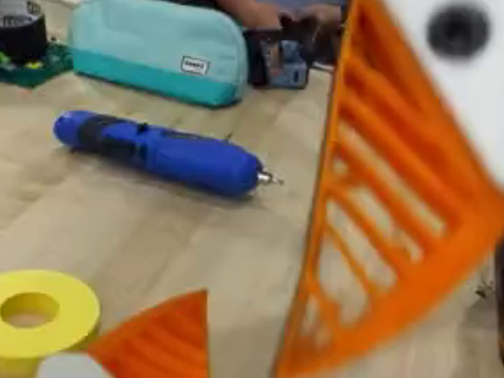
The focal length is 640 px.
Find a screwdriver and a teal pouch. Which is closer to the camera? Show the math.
Screwdriver: pixel (201, 160), depth ≈ 57.0 cm
Teal pouch: pixel (162, 46), depth ≈ 76.0 cm
Comparison: 57.0 < 76.0
Closer to the camera: screwdriver
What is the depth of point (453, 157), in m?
0.140
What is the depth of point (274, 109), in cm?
78.3
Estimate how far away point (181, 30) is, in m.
0.751
